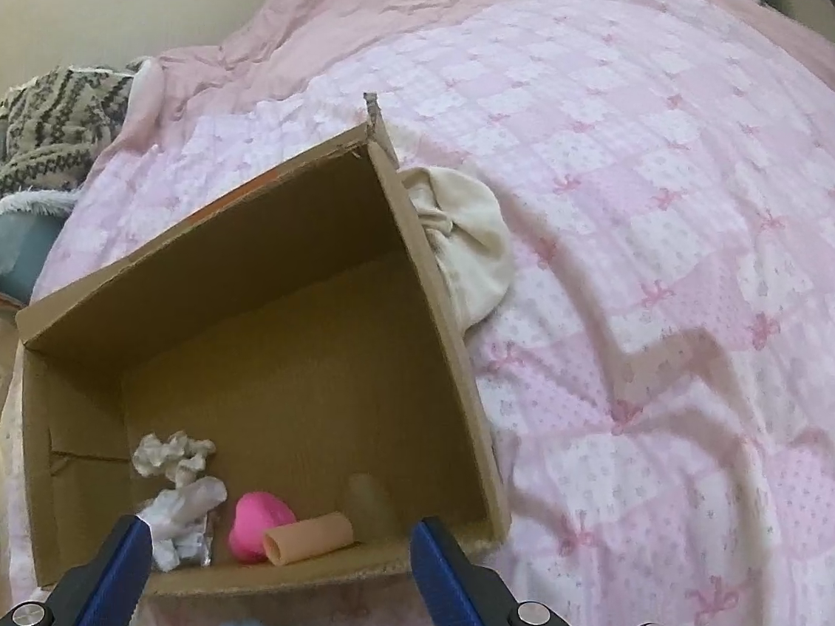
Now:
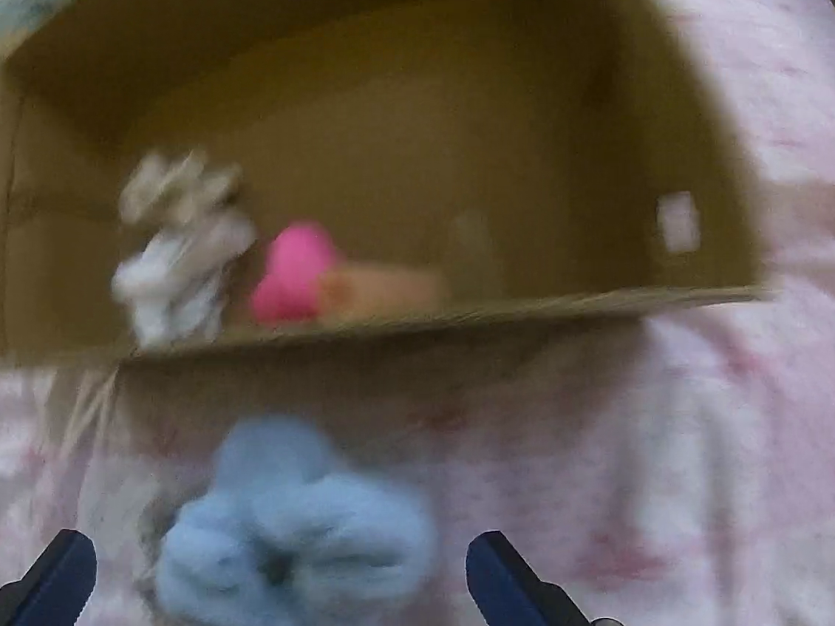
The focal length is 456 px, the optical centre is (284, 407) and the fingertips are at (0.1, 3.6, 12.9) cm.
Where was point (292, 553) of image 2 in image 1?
out of view
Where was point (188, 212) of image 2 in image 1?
[179, 478]
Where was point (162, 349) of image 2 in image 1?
[170, 594]
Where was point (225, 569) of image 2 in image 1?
out of view
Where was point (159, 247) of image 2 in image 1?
[162, 501]
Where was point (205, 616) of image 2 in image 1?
out of view
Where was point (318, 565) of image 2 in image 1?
out of view
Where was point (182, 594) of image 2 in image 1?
out of view
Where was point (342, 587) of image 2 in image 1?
out of view
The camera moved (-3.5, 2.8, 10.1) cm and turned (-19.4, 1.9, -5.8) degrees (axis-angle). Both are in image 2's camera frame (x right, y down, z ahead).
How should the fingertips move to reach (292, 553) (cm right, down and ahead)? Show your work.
In image 1: out of view, so can't triangulate
Estimated depth ≈ 12.3 cm
Right of the camera ≈ 0.2 cm
Down from the camera ≈ 4.1 cm
Offset = (right, down, depth) − fingertips = (0.2, 4.1, 12.3) − (0.1, 3.6, 12.9) = (0.1, 0.5, -0.6) cm
Is that point where the fingertips would close? yes
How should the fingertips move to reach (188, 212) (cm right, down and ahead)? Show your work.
In image 1: (179, 478)
Lens distortion: too large to triangulate
Estimated depth ≈ 19.2 cm
Right of the camera ≈ -4.4 cm
Down from the camera ≈ -8.9 cm
Offset = (right, down, depth) − fingertips = (-4.4, -8.9, 19.2) − (0.1, 3.6, 12.9) = (-4.5, -12.5, 6.3) cm
Is that point where the fingertips would close? no
